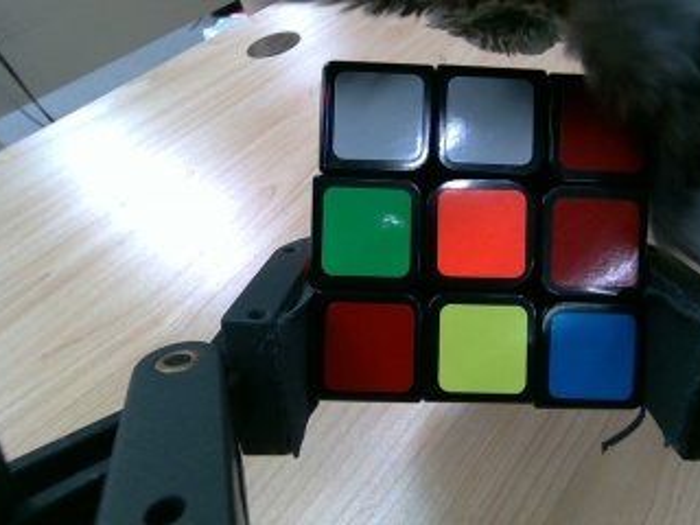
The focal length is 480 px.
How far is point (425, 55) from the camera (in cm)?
35.8
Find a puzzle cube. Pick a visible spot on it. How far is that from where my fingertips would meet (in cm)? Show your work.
Where the fingertips would meet: pixel (459, 270), depth ≈ 11.2 cm
Puzzle cube: pixel (482, 232), depth ≈ 8.3 cm
Forward = object depth − fingertip depth = 8.3 − 11.2 = -2.9 cm
Right of the fingertips ≈ 0.2 cm
Down from the fingertips ≈ -0.7 cm
Total distance = √(forward² + right² + down²) = √((-2.9)² + 0.2² + (-0.7)²) = 3.0 cm
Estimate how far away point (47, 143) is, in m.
0.365
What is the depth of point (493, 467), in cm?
15.7
